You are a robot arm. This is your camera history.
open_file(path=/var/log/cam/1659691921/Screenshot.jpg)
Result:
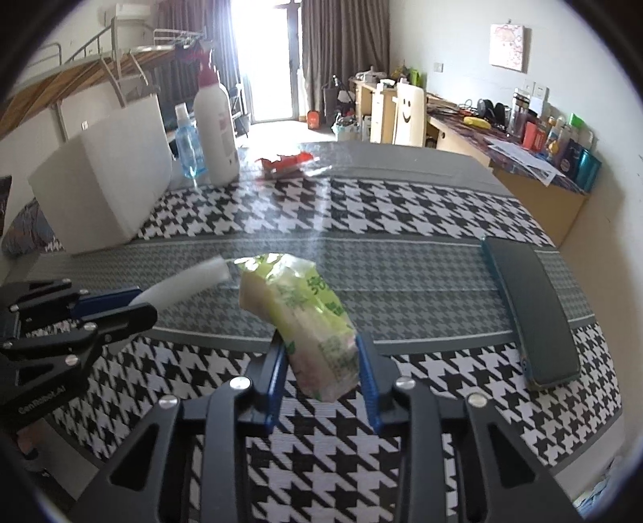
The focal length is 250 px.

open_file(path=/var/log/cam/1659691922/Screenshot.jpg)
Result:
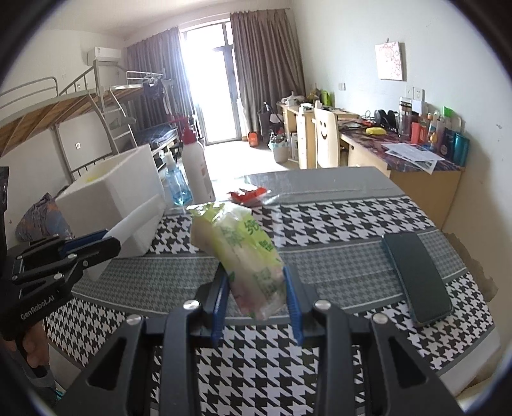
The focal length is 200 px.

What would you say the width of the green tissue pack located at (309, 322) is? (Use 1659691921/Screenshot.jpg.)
For the green tissue pack located at (309, 322), the width is 1.3 inches.
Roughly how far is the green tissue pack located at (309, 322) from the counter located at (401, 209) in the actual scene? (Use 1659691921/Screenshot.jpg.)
A string stretched from the green tissue pack located at (309, 322) to the counter located at (401, 209) would measure 8.2 inches.
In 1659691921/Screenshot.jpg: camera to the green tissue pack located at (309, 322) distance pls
The camera is separated from the green tissue pack located at (309, 322) by 4.1 inches.
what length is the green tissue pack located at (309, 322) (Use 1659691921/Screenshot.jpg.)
At full length, the green tissue pack located at (309, 322) measures close to 3.2 inches.
